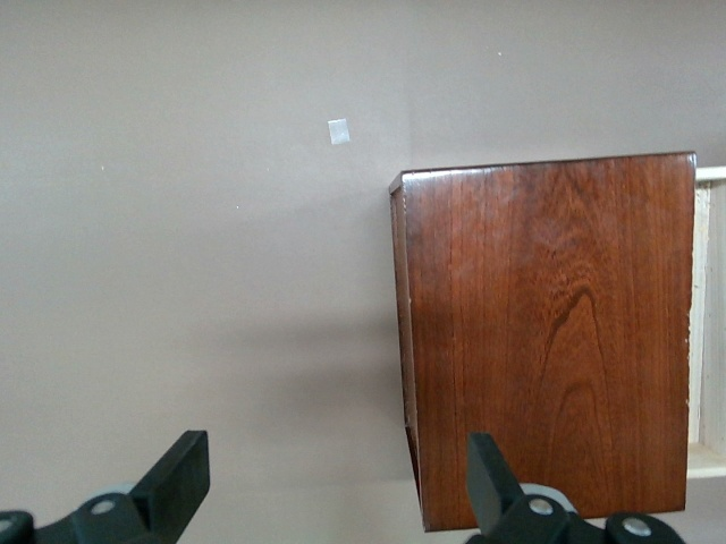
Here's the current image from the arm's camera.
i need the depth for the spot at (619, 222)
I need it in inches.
15.1 in
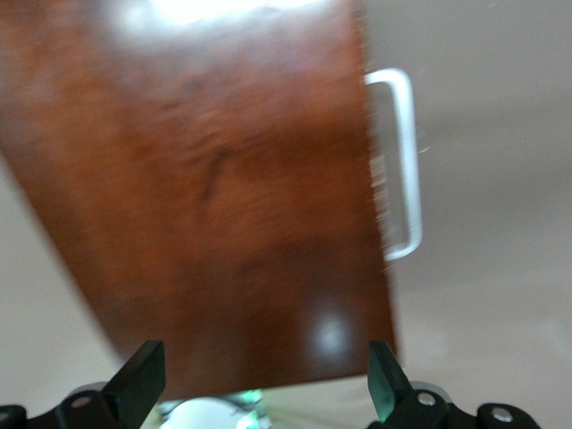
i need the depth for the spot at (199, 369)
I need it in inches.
12.5 in
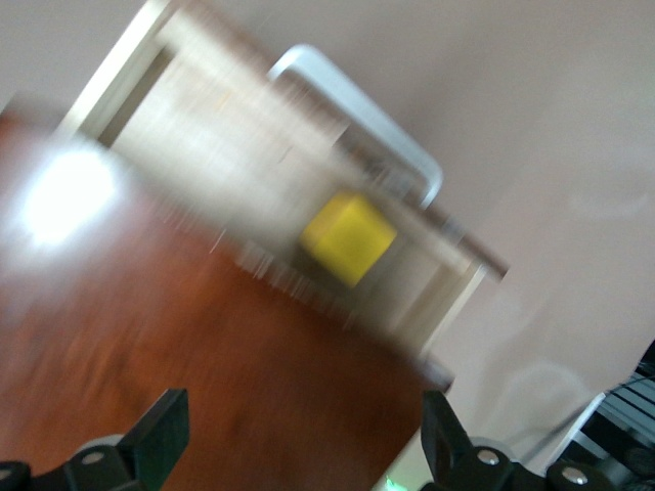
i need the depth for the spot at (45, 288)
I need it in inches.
8.8 in
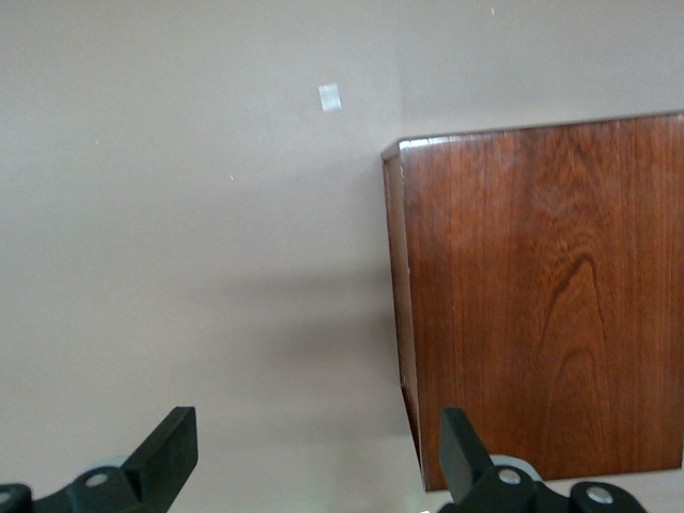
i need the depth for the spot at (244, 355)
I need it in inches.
23.6 in
